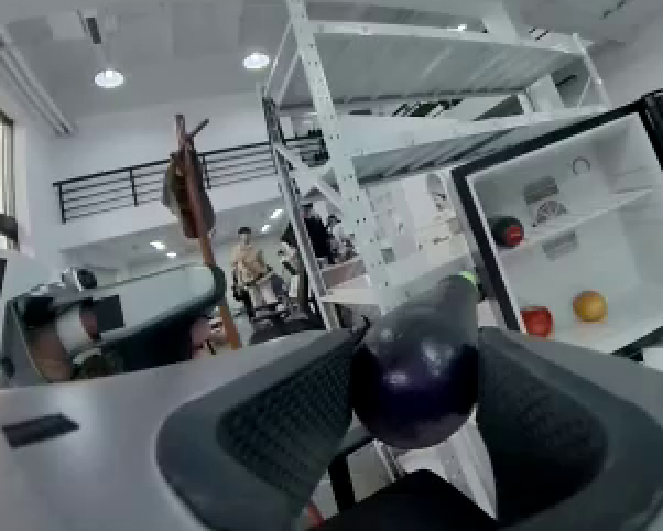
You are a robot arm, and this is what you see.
| measured depth of the point at x=622, y=135 | 48 cm |
| the point at x=291, y=84 depth value | 122 cm |
| closest to lens, the point at x=335, y=391 or the point at x=534, y=155 | The point at x=335, y=391 |
| farther item, the point at x=397, y=377 vs the point at x=166, y=111 | The point at x=166, y=111 |
| Euclidean the point at x=397, y=377–the point at x=534, y=155 | 56 cm |
| camera-to-point at x=520, y=34 distance | 190 cm |
